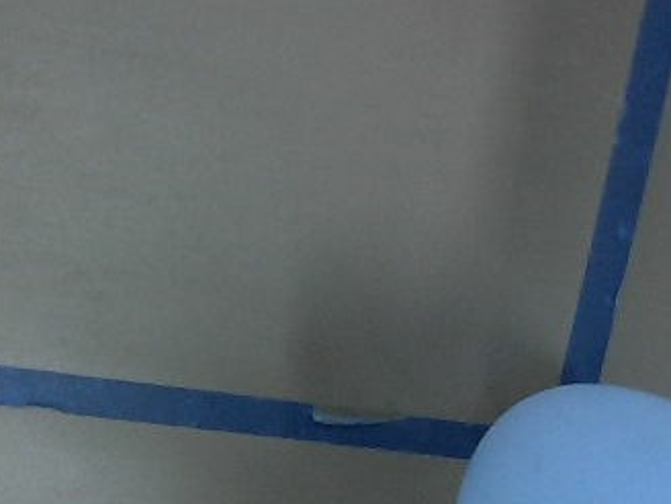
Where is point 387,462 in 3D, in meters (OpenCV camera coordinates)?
(0.013, 0.052, 0.233)

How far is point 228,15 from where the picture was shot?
214mm

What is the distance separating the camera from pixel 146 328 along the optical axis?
0.225 meters

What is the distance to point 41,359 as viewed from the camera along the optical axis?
0.225m

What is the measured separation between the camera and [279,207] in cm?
22.2

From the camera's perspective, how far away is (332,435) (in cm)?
23.1

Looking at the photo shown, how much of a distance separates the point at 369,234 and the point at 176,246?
0.146 ft

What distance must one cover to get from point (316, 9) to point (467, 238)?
6.2 cm

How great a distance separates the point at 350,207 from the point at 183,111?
0.043 meters

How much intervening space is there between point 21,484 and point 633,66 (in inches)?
6.90

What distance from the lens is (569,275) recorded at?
22.7 centimetres

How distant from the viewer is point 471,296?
22.7 centimetres

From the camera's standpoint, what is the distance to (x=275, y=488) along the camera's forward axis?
9.18 inches

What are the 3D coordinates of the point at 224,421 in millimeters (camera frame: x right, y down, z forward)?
(-27, 41, 229)

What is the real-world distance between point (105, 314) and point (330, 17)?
0.085 meters

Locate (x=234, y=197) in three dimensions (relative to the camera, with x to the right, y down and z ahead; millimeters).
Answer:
(-23, -12, 221)

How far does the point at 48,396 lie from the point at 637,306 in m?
0.144

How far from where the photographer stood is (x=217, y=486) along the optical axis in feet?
0.762
